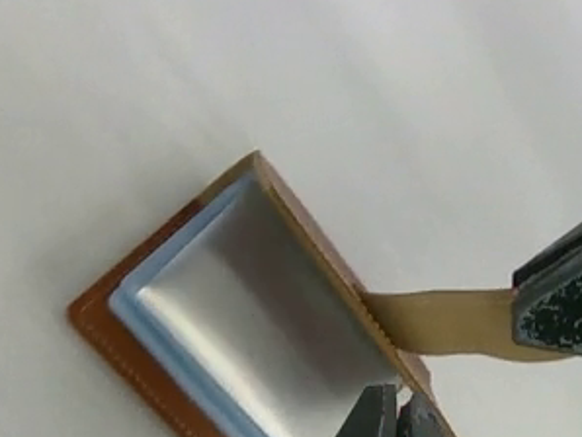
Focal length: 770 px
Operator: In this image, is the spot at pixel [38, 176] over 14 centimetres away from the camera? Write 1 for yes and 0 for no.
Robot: 1
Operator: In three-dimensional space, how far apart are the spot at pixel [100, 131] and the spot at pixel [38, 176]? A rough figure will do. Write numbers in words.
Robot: three centimetres
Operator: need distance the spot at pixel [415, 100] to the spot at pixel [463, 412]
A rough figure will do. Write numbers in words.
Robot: fourteen centimetres
